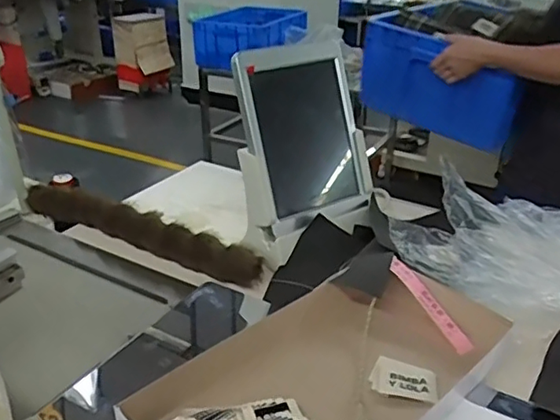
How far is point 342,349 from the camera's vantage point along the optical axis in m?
0.537

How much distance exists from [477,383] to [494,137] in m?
0.841

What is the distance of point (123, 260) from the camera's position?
2.208 ft

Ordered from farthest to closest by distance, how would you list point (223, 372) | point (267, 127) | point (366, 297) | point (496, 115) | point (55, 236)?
point (496, 115), point (55, 236), point (267, 127), point (366, 297), point (223, 372)

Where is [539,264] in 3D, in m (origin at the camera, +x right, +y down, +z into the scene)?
(0.262, 0.055, 0.589)

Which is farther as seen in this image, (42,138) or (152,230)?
(42,138)

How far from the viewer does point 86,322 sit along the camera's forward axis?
0.570 m

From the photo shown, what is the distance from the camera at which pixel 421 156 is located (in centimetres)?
269.3

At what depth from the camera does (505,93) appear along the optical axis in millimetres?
1081

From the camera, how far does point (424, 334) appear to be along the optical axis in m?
0.547

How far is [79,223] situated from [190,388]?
0.371 m

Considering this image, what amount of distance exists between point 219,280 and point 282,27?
1.836 m

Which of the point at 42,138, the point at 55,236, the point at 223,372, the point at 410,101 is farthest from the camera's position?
the point at 42,138

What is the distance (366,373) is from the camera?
0.508 meters

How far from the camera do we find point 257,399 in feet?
1.541

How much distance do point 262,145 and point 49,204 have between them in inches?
12.87

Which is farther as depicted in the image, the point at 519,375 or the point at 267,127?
the point at 267,127

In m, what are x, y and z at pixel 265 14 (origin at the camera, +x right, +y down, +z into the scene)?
(-0.064, -0.854, 2.556)

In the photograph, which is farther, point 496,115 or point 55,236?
point 496,115

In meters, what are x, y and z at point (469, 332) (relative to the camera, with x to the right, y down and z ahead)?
(0.176, 0.114, 0.543)

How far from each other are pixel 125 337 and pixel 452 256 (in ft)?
1.101

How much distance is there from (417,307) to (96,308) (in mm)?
318

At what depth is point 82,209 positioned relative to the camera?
747 mm
